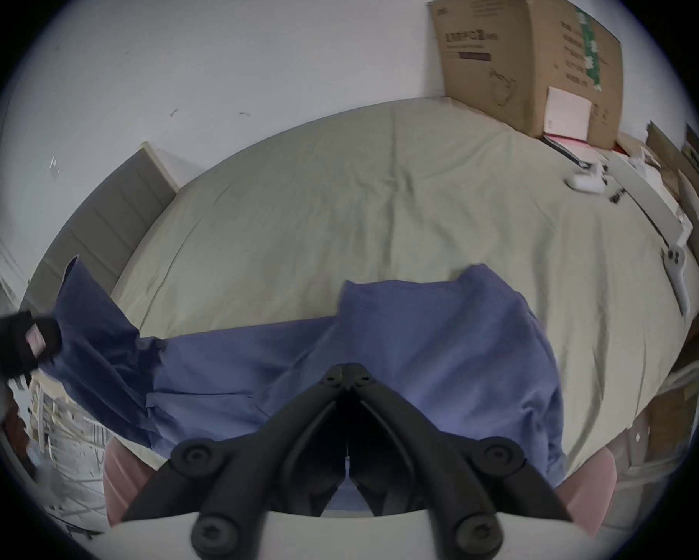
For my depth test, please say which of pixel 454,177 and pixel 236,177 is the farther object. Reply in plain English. My answer is pixel 236,177.
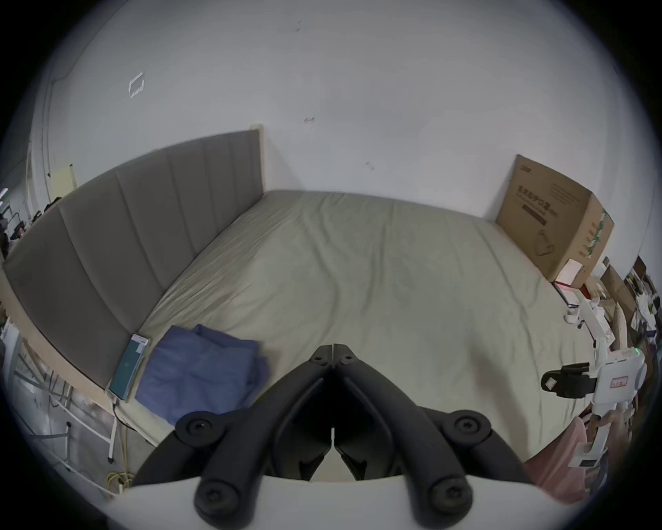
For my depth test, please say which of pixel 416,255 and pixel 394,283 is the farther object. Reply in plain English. My answer is pixel 416,255.
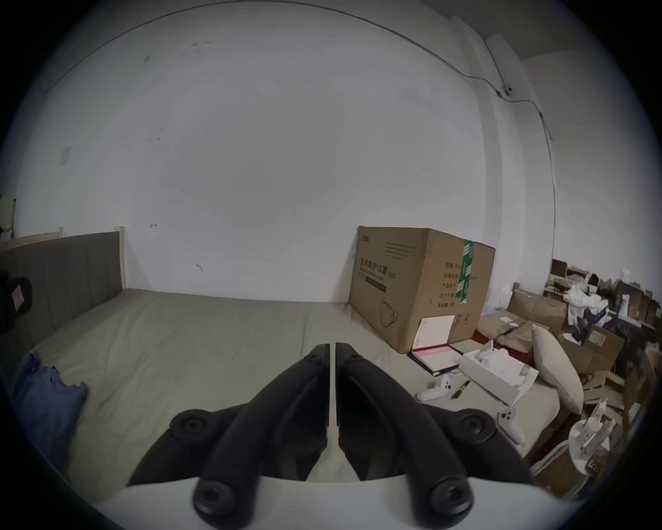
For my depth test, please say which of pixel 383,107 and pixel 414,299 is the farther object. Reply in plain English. My answer is pixel 383,107.
